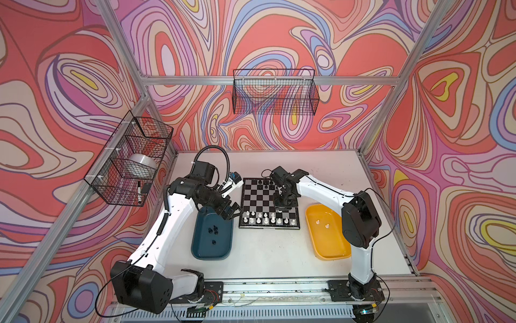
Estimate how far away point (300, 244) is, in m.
0.875
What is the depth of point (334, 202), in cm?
55.1
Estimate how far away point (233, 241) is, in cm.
89.3
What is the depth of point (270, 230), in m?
0.912
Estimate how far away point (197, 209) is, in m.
0.609
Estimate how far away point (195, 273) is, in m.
0.653
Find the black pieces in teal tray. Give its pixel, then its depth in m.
(215, 230), 0.892 m
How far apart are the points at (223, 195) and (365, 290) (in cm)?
55.9
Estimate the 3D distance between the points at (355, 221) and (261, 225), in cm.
48.2
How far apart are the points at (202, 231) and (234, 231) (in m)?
0.146
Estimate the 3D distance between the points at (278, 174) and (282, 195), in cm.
9.1
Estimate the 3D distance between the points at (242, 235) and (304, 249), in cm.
28.4
